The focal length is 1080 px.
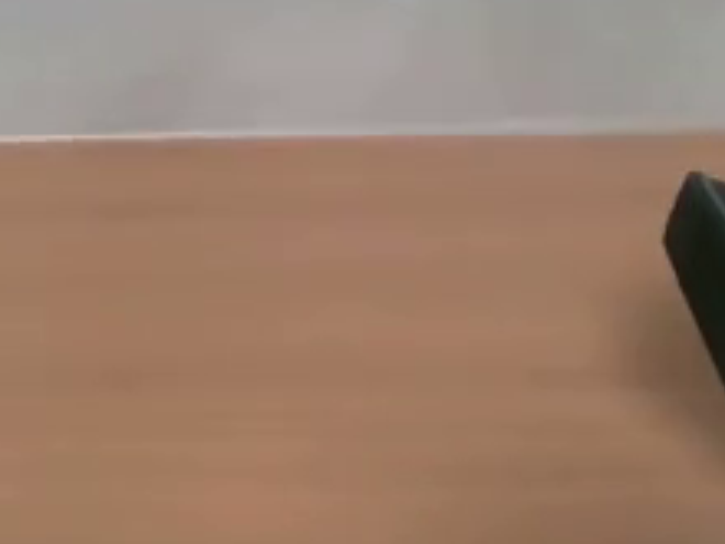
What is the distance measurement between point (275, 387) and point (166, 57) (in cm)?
36.7

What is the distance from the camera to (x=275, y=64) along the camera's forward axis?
88.5cm

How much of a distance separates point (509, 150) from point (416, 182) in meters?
0.098

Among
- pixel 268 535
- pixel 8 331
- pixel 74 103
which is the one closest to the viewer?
pixel 268 535

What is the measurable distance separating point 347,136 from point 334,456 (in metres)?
0.399

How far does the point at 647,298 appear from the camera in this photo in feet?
2.350

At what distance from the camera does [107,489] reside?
0.533 metres

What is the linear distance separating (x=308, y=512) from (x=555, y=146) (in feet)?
1.537

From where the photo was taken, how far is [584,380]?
0.639 m

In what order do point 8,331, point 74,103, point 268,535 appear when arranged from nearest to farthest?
point 268,535 → point 8,331 → point 74,103

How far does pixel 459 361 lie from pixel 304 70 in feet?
1.134

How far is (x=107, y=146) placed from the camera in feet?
2.836

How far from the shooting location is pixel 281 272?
0.715m

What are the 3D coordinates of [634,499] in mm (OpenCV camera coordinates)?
(132, 113, 558)

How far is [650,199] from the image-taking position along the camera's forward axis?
81.2 cm

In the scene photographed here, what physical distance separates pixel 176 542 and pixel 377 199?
36.6 cm

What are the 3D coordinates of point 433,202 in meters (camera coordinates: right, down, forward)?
(0.049, -0.051, 0.808)

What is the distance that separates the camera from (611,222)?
79.9 cm

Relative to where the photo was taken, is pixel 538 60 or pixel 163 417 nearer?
pixel 163 417

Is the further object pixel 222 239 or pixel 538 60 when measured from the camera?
pixel 538 60

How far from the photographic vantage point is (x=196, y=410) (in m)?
0.590

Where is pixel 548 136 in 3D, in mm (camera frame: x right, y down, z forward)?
(150, -112, 923)

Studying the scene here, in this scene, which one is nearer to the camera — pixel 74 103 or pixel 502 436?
pixel 502 436
